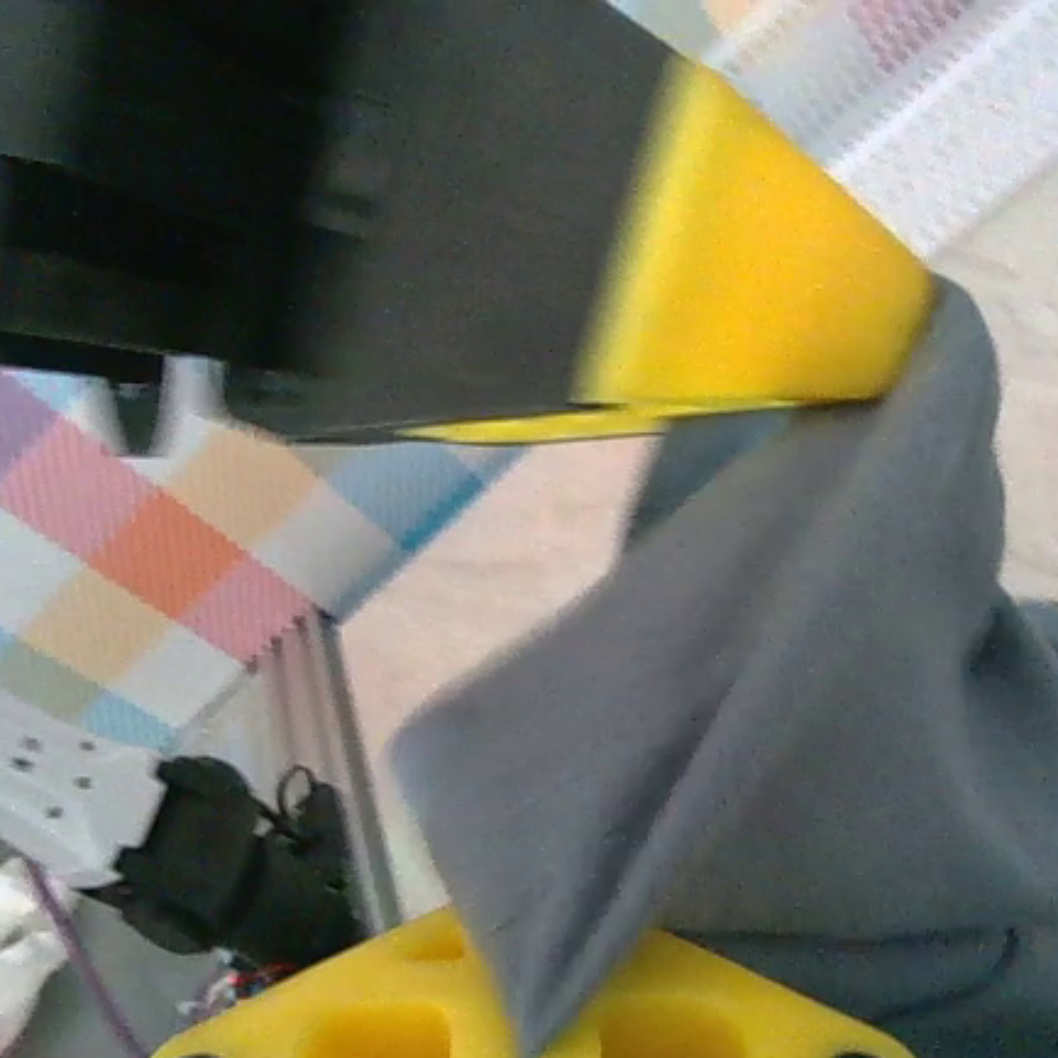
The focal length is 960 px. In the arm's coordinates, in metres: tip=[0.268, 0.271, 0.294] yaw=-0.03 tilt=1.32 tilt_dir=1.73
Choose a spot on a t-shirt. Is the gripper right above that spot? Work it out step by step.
T-shirt: at (766, 709)
Spot straight below the gripper: below the image
Error right in the image ≈ 0.032 m
Error up in the image ≈ 0.009 m
Image right, in the arm's axes = (cos(yaw), sin(yaw)) = (cos(-0.03), sin(-0.03)) = (1.000, -0.030)
Image up, in the arm's axes = (-sin(yaw), cos(yaw)) = (0.030, 1.000)
Move = error right × image right + error up × image up = 0.032 × (1.000, -0.030) + 0.009 × (0.030, 1.000) = (0.032, 0.008) m
Goal = tip + move = (0.268, 0.271) + (0.032, 0.008) = (0.300, 0.279) m
Length of the move = √(0.032² + 0.008²) = 0.033 m
Lined up (within 0.02 m)? 0.033 ≥ 0.02, so no
